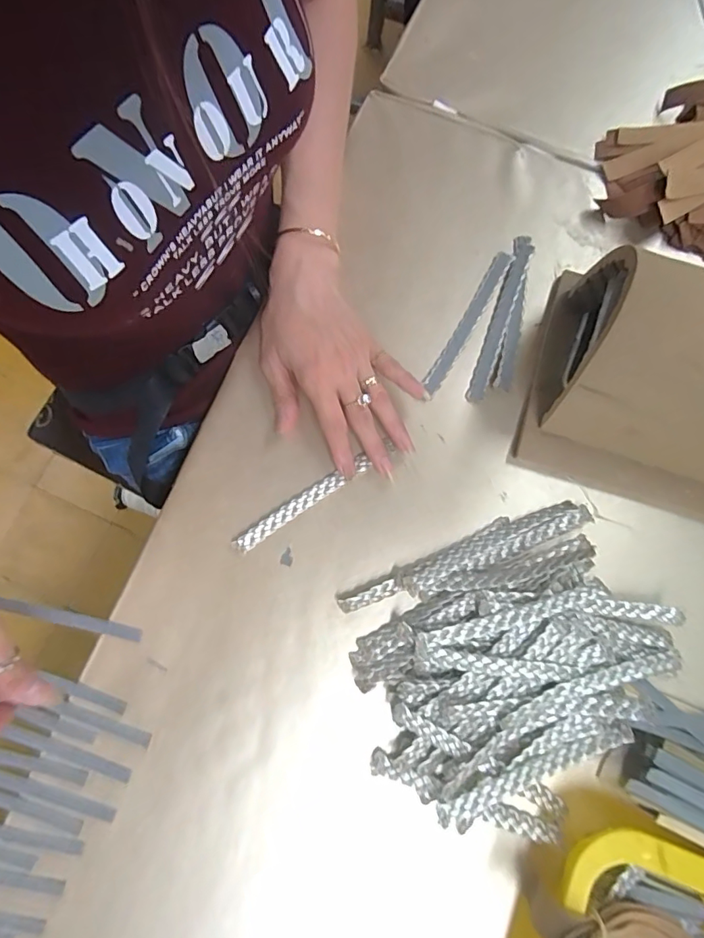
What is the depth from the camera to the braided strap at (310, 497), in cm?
36.0
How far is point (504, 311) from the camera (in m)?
0.39
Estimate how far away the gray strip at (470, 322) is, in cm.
38.7
